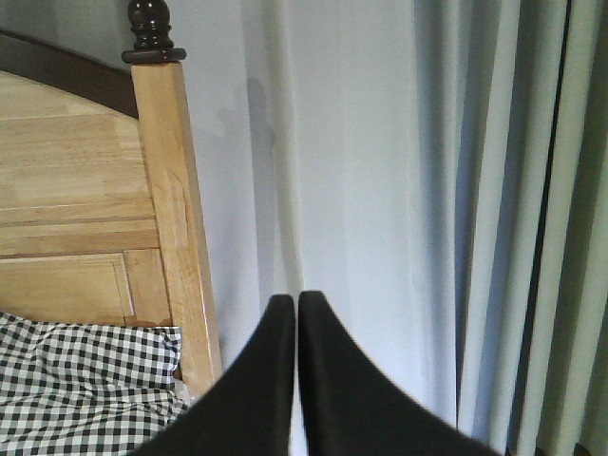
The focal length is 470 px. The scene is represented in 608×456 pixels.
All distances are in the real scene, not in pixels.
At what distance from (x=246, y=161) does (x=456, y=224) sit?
443 mm

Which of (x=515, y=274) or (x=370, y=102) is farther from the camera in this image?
(x=515, y=274)

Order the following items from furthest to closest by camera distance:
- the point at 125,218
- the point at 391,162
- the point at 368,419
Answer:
1. the point at 391,162
2. the point at 125,218
3. the point at 368,419

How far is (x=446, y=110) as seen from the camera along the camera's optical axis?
883 mm

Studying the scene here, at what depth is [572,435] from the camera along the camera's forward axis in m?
1.12

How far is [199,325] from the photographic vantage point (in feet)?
2.68

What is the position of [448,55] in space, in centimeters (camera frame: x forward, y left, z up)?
(85.2, -27.7, 27.2)

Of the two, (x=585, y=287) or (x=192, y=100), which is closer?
(x=192, y=100)

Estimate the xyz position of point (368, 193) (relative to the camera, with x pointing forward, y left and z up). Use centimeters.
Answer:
(85.6, -13.4, 2.5)

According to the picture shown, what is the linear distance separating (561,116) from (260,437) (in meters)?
0.97

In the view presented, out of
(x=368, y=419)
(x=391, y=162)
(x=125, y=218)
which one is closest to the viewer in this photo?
(x=368, y=419)

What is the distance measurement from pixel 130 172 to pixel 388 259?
477 millimetres

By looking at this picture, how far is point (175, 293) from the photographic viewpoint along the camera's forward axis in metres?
0.80

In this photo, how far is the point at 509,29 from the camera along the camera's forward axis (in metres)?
0.84

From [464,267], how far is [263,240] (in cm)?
42.9

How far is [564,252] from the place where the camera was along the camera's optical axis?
102.4 cm

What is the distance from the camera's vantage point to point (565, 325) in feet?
3.45

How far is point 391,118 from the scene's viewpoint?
819mm

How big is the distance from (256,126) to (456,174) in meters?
0.40

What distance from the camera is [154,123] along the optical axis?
0.71 meters

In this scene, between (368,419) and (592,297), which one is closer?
(368,419)

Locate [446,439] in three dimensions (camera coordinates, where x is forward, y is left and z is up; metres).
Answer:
(0.062, -0.020, -0.030)

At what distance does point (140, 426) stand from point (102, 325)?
0.22m
